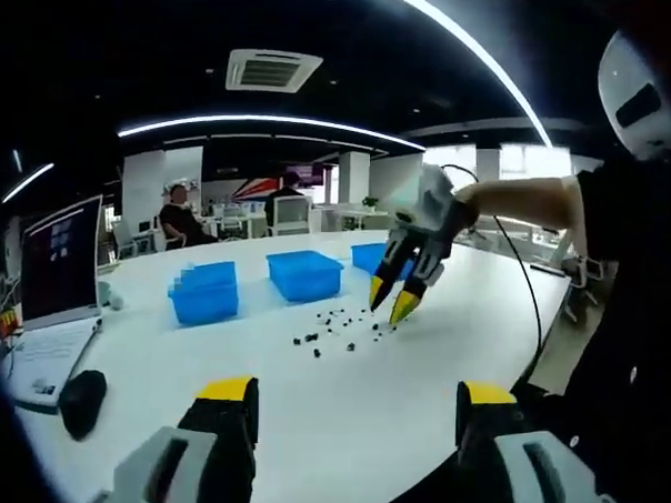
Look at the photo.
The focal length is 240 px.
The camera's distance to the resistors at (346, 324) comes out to 32.4 cm.
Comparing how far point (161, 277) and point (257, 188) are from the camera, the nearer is point (161, 277).
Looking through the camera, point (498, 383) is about 17.6 cm away.
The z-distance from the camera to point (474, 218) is 29.5 cm.
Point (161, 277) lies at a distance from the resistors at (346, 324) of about 57.4 cm.
